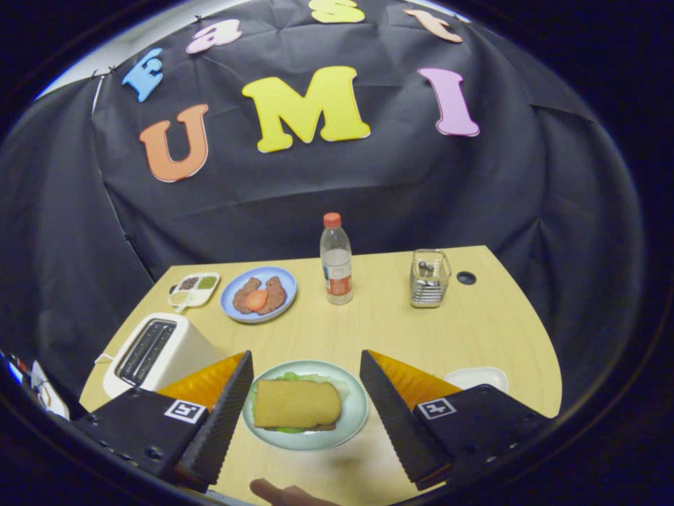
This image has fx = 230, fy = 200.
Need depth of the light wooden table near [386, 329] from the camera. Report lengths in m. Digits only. 0.426
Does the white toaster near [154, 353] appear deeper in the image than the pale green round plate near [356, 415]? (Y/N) N.
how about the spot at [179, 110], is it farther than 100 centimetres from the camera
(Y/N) N.
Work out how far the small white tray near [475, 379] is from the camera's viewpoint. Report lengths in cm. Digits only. 27.5
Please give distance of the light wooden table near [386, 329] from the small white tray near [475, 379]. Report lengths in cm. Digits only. 22.6
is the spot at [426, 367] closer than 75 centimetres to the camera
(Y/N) Y.
